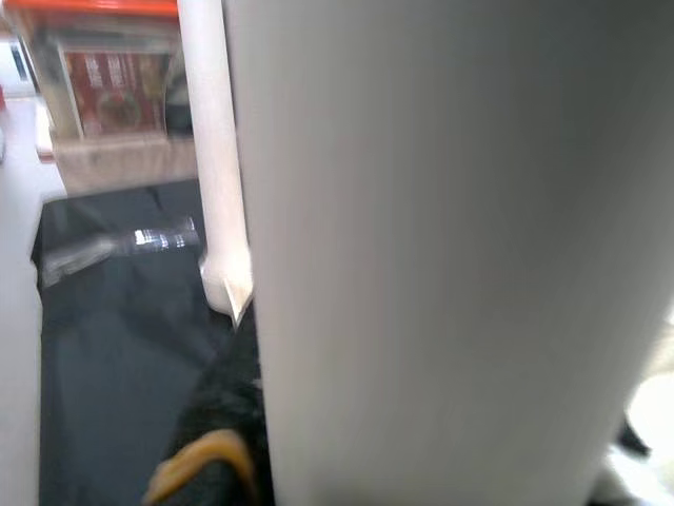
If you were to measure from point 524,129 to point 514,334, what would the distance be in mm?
25

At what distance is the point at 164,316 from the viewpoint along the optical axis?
371 mm

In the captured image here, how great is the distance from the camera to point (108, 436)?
0.273 meters

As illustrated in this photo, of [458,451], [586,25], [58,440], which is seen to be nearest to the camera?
[586,25]

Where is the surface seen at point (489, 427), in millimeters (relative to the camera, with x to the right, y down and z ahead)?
(22, 26, 61)

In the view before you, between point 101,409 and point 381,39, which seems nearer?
point 381,39

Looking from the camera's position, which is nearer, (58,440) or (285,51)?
(285,51)

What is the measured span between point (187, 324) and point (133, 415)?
0.092 meters

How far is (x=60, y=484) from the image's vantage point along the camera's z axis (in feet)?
0.819

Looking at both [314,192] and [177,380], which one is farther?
[177,380]

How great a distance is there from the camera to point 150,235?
0.483 m

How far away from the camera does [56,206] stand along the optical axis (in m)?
0.546

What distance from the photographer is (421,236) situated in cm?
5.0

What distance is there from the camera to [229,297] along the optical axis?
0.368 m

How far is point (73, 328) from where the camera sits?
1.177ft

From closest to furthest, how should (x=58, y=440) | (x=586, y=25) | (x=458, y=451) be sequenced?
(x=586, y=25) → (x=458, y=451) → (x=58, y=440)

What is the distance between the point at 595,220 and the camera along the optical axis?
0.155 feet

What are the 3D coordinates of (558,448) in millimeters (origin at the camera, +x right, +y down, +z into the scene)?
(33, 30, 62)

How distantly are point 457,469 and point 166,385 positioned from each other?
28.9 centimetres

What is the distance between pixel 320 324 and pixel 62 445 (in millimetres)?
296

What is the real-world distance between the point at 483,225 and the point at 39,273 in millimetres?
497

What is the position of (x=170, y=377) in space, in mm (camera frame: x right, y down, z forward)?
(-124, 97, 313)

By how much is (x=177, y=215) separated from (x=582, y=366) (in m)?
0.527
